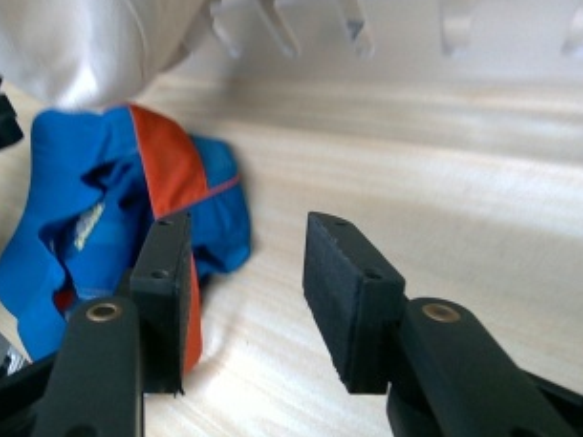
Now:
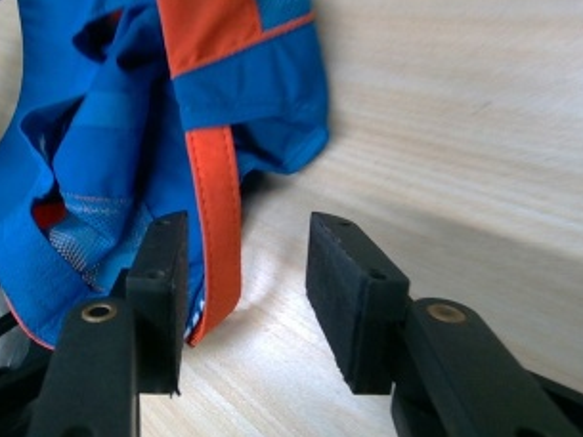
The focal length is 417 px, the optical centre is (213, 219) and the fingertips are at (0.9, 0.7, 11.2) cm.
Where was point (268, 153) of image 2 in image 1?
[215, 258]
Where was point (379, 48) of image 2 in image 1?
[276, 197]
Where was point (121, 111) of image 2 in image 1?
[120, 233]
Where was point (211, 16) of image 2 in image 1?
[177, 180]
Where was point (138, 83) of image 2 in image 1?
[131, 216]
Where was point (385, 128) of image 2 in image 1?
[281, 246]
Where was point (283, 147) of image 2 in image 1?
[224, 255]
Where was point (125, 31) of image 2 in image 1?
[119, 178]
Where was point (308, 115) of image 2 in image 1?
[237, 239]
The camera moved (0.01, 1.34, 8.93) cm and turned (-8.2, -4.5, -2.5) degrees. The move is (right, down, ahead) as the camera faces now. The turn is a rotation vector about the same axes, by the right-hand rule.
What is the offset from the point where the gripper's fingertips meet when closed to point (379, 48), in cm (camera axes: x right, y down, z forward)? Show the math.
Match in image 1: (276, 197)
Lens distortion: small
With the camera's turn undone = (276, 197) rotated by (8.2, 4.5, 2.5) degrees = (314, 139)
Disparity in y = 139 - 48 = 91 px
Pixels from centre = 139 - 219 = -80 px
Depth = (focal length * move down - pixels from centre * move ahead) / disparity = (417 * 1.34 - (-80) * 8.93) / 91 = (558.78 - (-714.4)) / 91 = 1273.18 / 91 = 14.0 cm
Right of the camera = (x - centre x) * depth / focal length = (379 - 213) * 14.0 / 417 = 5.6 cm
Down from the camera = (y - centre y) * depth / focal length = (48 - 219) * 14.0 / 417 = -5.7 cm
From the fingertips = (right, down, depth) - fingertips = (5.6, -5.7, 14.0) - (0.9, 0.7, 11.2) = (4.7, -6.4, 2.8) cm
Is that point where the fingertips would close? no
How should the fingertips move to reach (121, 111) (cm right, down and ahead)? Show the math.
Match in image 1: (120, 233)
Lens distortion: small
With the camera's turn undone = (120, 233) rotated by (8.2, 4.5, 2.5) degrees = (154, 170)
Disparity in y = 170 - 111 = 59 px
Pixels from centre = 170 - 219 = -49 px
Depth = (focal length * move down - pixels from centre * move ahead) / disparity = (417 * 1.34 - (-49) * 8.93) / 59 = (558.78 - (-437.57)) / 59 = 996.35 / 59 = 16.9 cm
Right of the camera = (x - centre x) * depth / focal length = (121 - 213) * 16.9 / 417 = -3.7 cm
Down from the camera = (y - centre y) * depth / focal length = (111 - 219) * 16.9 / 417 = -4.4 cm
From the fingertips = (right, down, depth) - fingertips = (-3.7, -4.4, 16.9) - (0.9, 0.7, 11.2) = (-4.6, -5.1, 5.7) cm
Is that point where the fingertips would close? no
